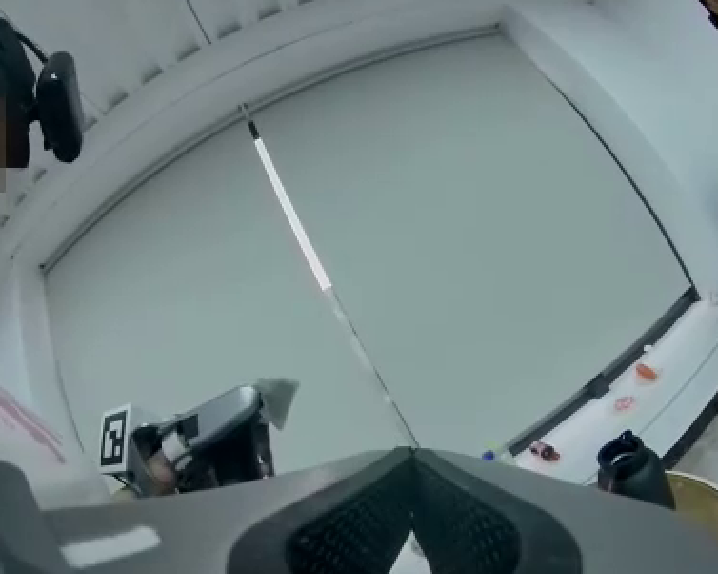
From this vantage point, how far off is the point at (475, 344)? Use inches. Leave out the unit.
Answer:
41.9
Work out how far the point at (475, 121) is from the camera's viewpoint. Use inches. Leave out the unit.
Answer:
52.4
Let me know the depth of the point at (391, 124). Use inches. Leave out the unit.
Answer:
54.2
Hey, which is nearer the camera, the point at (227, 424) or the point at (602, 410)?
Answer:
point at (227, 424)
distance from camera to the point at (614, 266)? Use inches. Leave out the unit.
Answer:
41.3
